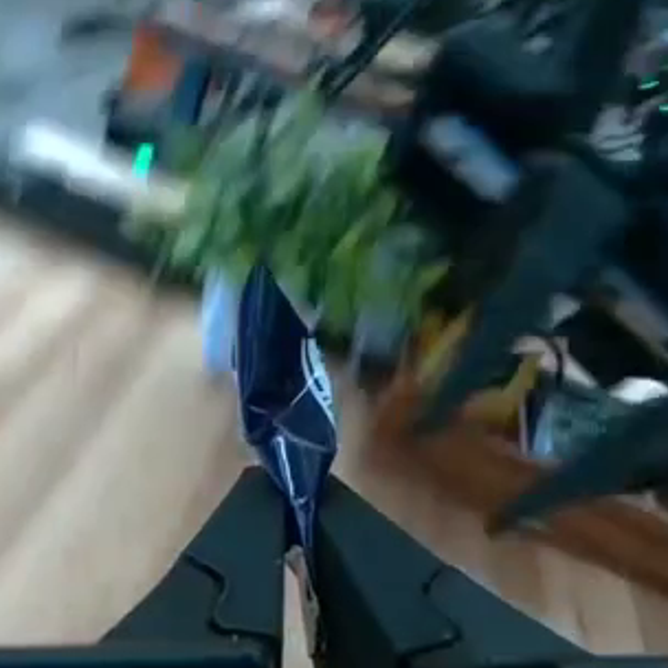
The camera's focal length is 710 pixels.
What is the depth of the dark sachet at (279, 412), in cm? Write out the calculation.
Actual span ≈ 1.4 cm
Opposite edges: (241, 417), (333, 405)
Apparent span = √((333 − 241)² + (417 − 405)²) = 93 px
Depth = focal length × actual span ÷ apparent span = 710 × 1.4 ÷ 93 = 10.7 cm
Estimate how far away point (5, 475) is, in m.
0.33
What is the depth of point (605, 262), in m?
0.19
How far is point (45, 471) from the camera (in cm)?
34.4
